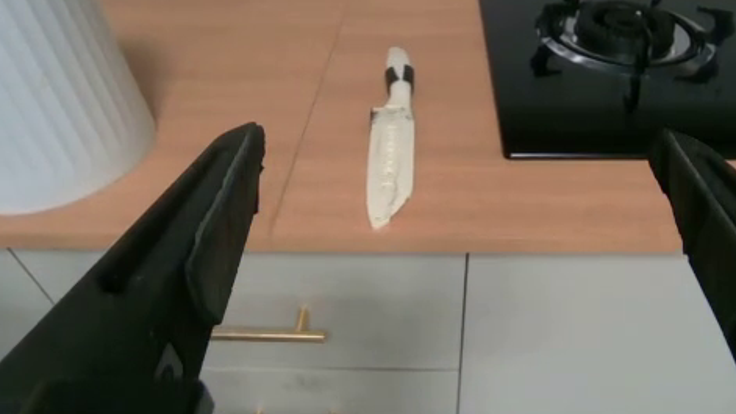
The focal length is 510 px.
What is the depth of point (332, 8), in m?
0.685
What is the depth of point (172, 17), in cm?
65.6
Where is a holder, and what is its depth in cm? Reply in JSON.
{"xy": [24, 61], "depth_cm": 36.1}
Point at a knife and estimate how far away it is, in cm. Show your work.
Location: (389, 136)
Opposite edges: (368, 137), (415, 139)
Apparent size = sqrt((415 - 368)^2 + (139 - 137)^2) = 47 px
True size: about 4.3 cm
Depth = focal length * true size / apparent size = 510 * 4.3 / 47 = 46.7 cm
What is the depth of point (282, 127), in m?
0.494
